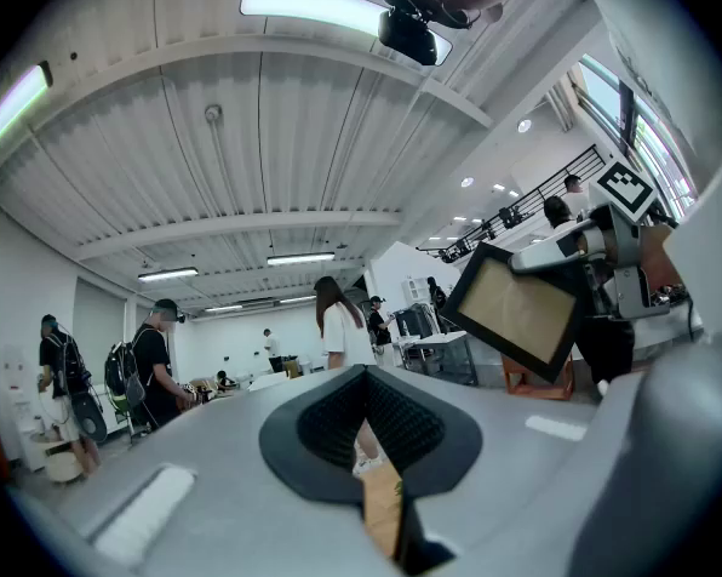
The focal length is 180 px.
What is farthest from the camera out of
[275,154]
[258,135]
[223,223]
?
[223,223]

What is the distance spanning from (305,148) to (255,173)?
59.2 cm

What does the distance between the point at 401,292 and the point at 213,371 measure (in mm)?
5893

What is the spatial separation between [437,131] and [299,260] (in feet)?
8.774

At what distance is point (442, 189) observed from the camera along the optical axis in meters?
2.117

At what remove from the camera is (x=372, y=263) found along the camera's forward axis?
14.211 ft

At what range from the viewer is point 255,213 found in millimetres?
2026

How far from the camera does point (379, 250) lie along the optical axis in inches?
147.08

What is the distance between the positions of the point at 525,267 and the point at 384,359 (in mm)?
2941

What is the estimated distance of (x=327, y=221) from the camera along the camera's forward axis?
235.4 cm

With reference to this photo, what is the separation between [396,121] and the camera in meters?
1.314

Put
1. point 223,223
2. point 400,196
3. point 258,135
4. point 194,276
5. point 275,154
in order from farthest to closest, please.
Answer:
point 194,276, point 400,196, point 223,223, point 275,154, point 258,135

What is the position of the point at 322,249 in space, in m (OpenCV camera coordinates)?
(-0.757, -0.778, 3.505)

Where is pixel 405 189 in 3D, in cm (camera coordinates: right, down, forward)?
(63.2, -140.7, 234.8)

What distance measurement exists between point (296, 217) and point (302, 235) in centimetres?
67.5

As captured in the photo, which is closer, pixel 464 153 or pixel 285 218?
pixel 464 153

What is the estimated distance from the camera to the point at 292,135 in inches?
49.17

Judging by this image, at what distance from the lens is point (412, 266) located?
5.434 meters

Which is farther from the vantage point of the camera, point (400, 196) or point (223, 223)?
point (400, 196)

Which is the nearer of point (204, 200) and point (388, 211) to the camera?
point (204, 200)

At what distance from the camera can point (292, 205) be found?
214.6cm

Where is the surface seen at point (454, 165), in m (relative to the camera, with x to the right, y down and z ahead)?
(1.115, -1.448, 1.746)

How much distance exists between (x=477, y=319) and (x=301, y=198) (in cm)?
237.7
